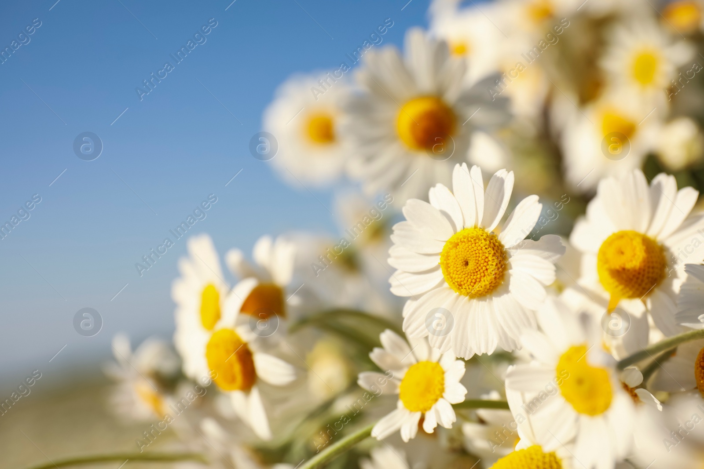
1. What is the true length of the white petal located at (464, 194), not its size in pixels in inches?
0.4
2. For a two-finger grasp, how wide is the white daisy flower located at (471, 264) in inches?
1.3
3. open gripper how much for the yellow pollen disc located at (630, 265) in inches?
0.5
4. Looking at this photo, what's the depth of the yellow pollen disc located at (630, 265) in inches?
4.8
